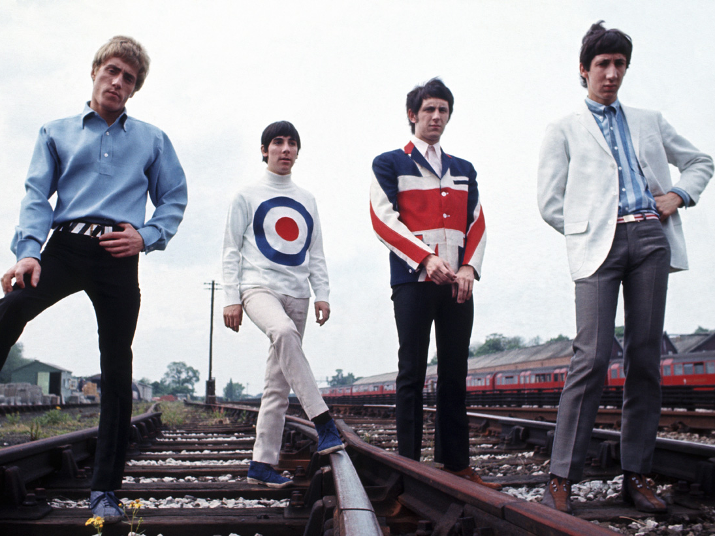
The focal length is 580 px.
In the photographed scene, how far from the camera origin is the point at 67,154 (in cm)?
240

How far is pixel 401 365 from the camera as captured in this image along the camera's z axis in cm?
290

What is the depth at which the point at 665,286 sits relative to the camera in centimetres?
234

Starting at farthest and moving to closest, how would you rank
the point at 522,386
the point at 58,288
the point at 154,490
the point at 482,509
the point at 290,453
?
the point at 522,386, the point at 290,453, the point at 154,490, the point at 58,288, the point at 482,509

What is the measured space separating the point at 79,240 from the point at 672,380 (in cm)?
2358

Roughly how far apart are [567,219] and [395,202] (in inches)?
35.0

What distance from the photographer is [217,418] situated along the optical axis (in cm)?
1053

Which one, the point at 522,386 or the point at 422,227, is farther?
the point at 522,386

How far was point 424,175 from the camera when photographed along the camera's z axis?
10.0 feet

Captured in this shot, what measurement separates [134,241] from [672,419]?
873cm

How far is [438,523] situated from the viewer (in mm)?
1877

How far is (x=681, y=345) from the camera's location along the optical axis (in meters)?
49.4

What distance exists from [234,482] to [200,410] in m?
14.4

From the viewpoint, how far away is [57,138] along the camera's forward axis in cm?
240

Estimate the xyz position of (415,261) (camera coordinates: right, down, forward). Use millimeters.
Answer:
(278, -31, 2783)

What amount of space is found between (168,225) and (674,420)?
8.45m

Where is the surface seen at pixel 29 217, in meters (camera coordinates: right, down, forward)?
(-1.26, -0.20, 2.19)

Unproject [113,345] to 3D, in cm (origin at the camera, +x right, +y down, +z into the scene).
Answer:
(-103, 32, 240)

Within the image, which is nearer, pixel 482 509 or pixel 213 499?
pixel 482 509

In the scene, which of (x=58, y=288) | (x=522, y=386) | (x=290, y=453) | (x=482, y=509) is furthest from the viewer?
(x=522, y=386)

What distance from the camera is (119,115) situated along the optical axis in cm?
258

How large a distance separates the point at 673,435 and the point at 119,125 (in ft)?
25.1

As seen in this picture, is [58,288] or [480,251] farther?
[480,251]
